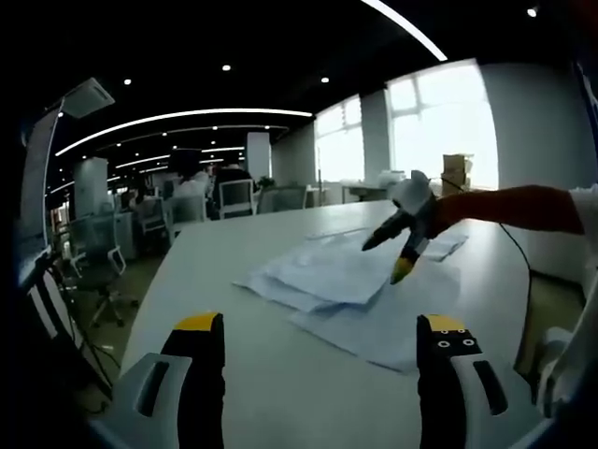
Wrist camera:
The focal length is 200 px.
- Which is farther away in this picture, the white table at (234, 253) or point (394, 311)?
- The white table at (234, 253).
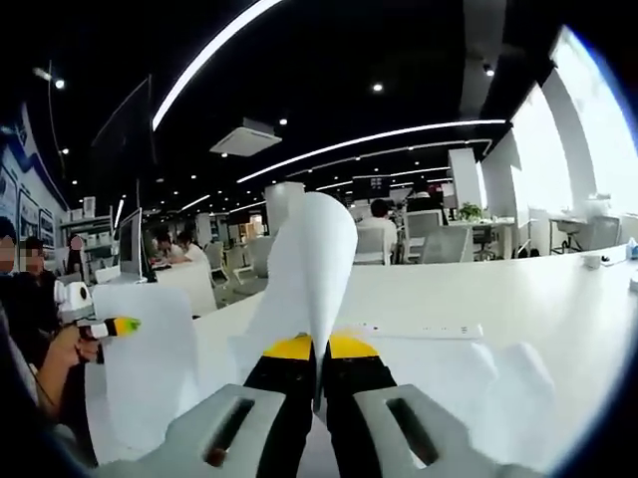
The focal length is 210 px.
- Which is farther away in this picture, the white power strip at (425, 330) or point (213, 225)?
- Point (213, 225).
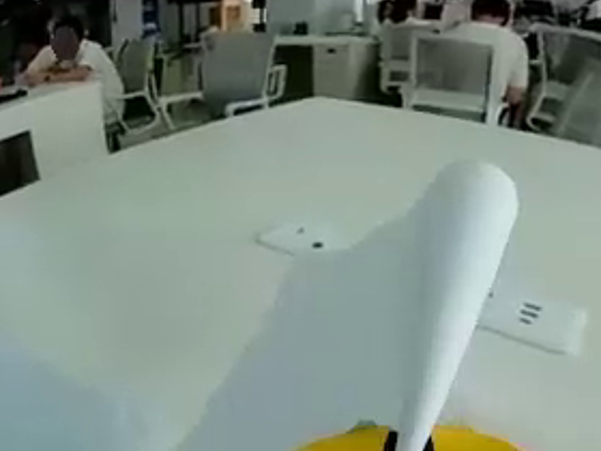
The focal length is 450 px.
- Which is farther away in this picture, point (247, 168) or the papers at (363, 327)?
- Point (247, 168).
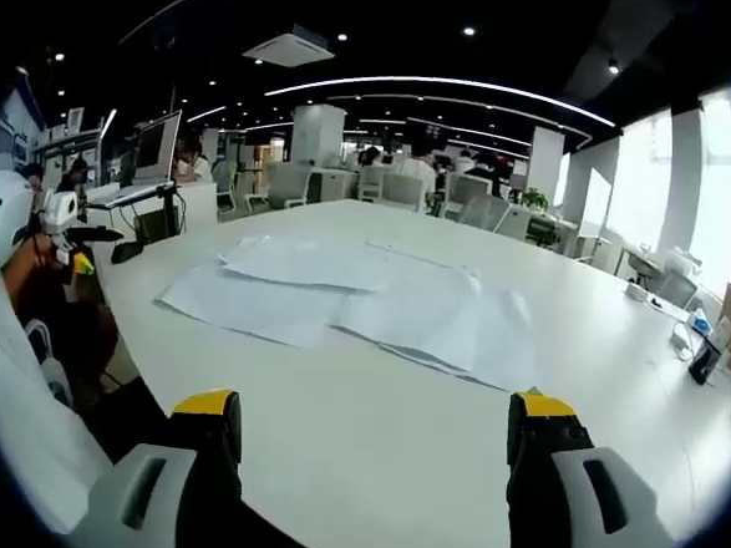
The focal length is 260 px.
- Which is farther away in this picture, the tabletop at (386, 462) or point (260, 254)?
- Point (260, 254).
